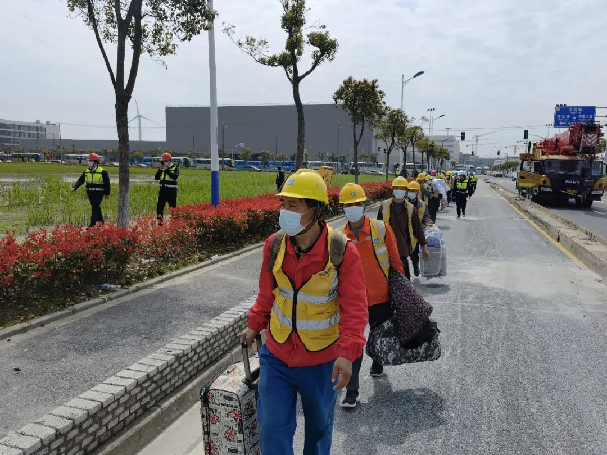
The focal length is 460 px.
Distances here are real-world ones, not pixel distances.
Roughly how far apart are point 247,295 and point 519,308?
3.70 meters

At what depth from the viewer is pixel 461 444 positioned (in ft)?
10.4

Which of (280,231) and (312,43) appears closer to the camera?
(280,231)

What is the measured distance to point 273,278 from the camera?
8.45ft

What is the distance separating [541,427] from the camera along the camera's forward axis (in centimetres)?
335

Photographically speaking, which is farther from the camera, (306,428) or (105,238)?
(105,238)

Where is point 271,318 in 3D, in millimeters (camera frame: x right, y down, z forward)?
(-175, 504, 2566)

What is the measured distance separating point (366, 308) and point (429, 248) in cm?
520

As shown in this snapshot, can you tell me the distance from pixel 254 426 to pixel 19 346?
2851 millimetres

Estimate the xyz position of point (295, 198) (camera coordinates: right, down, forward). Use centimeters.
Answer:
(-4, -15, 244)

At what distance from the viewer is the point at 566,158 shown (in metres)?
22.5

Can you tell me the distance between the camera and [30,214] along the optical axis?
12.0 metres

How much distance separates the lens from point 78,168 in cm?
4897

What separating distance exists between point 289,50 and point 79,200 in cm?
868

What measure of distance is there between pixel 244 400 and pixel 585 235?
1220 centimetres

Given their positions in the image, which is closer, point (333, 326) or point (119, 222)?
point (333, 326)

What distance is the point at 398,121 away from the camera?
3434 centimetres

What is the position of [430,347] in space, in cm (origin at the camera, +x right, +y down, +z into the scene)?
(105, 100, 386)

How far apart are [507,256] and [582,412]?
7.03 meters

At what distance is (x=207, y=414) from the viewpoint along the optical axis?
252 cm

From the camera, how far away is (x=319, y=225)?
2549mm

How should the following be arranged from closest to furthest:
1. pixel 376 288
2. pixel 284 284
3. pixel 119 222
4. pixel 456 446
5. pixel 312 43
pixel 284 284, pixel 456 446, pixel 376 288, pixel 119 222, pixel 312 43

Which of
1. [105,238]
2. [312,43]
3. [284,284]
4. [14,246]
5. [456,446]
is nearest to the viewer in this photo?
[284,284]
